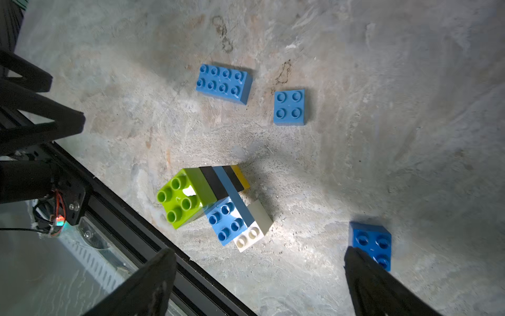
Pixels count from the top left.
### If you crop this photo a little at a time from the top edge, which of the dark blue square brick located at (369, 237) or the long blue brick located at (230, 189) gets cut off first?
the long blue brick

### Which way would a fan aimed from the dark blue square brick located at (369, 237) at the long blue brick located at (230, 189) push the air, left or right as seen by the camera?
left

### A pointer held at the dark blue square brick located at (369, 237) should indicate the long blue brick located at (230, 189). Which way in the image does it aim horizontally, right or left?
left

### If you rotated this photo by 180 degrees, would the dark blue square brick located at (369, 237) be the higher of the two, compared with the long blue brick located at (230, 189)?
yes

